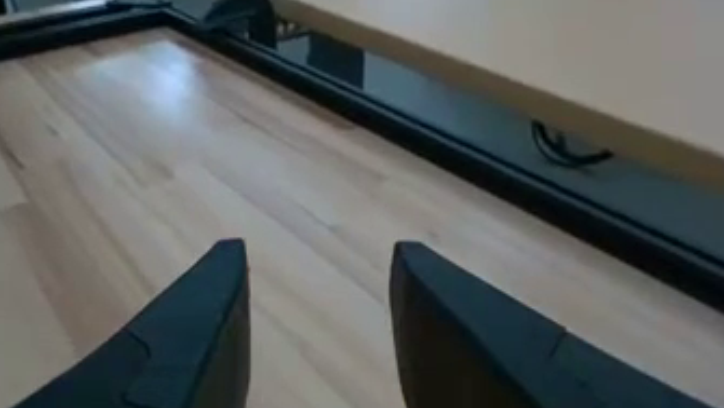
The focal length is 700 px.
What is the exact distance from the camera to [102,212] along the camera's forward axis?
0.424m

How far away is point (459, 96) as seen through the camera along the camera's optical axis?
589 mm

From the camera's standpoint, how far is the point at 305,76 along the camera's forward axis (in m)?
0.599

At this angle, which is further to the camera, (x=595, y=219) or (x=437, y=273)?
(x=595, y=219)

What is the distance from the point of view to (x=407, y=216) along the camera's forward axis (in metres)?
0.436

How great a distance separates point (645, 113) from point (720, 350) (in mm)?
183

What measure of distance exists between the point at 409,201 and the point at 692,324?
0.163m

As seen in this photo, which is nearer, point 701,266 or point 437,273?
point 437,273

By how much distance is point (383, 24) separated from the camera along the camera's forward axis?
0.649m

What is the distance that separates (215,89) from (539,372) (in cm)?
56.3

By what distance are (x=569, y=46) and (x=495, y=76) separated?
8.8 centimetres

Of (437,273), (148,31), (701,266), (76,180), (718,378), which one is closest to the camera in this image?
(437,273)

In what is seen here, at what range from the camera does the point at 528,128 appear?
552 millimetres

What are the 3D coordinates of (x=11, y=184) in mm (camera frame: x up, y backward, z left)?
(12, -447, 238)

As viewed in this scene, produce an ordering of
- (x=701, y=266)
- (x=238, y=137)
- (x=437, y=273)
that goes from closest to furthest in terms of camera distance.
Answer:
(x=437, y=273) → (x=701, y=266) → (x=238, y=137)

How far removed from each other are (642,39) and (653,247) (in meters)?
0.279

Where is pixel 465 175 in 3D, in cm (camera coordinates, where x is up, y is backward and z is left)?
(2.0, -48.3, -6.7)

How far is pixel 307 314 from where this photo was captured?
13.93 inches

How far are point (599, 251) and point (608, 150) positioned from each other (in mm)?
104

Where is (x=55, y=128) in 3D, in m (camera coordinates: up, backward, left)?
(0.059, -0.522, 0.242)

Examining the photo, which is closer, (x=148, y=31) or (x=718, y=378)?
(x=718, y=378)

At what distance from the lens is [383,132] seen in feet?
1.762

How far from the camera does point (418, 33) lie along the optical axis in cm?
62.5
